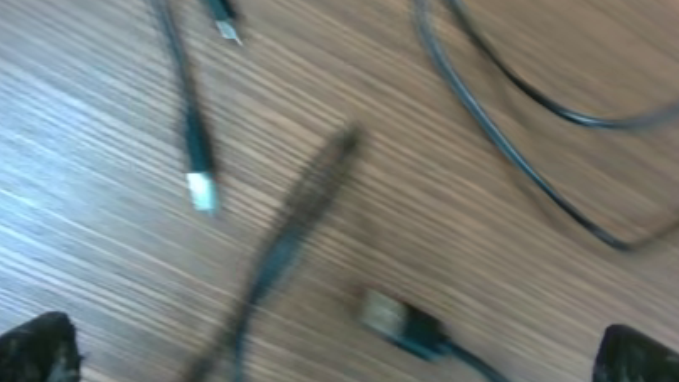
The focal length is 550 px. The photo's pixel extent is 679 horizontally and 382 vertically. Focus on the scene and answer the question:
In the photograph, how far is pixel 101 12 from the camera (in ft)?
0.608

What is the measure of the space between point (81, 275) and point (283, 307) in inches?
2.57

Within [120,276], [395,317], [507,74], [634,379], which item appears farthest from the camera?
[507,74]

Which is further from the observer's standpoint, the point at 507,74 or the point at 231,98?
the point at 507,74

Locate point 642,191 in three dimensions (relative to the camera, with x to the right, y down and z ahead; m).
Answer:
(0.131, 0.000, 0.234)

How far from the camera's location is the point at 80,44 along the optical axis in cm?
18.2

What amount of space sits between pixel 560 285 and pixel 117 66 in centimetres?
18.5

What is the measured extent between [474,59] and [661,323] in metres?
0.135

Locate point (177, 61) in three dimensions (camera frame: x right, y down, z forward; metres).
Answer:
(-0.057, -0.046, 0.190)

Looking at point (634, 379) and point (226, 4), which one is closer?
point (634, 379)

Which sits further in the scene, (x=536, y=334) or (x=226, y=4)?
(x=536, y=334)

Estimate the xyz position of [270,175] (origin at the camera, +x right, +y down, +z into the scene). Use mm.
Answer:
(-24, -6, 194)

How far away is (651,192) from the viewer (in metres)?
0.236

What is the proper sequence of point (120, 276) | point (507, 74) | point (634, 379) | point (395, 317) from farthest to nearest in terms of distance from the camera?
point (507, 74) → point (395, 317) → point (120, 276) → point (634, 379)

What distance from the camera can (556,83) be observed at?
0.230 metres

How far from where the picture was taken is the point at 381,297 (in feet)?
0.652

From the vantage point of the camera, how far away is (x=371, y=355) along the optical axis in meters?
0.195

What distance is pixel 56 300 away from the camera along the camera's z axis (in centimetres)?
17.2

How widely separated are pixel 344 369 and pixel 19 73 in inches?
5.77

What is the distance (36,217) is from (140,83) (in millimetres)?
55

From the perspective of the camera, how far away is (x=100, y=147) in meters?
0.180

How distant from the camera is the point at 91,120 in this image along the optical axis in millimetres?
180

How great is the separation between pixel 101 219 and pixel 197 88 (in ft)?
0.178
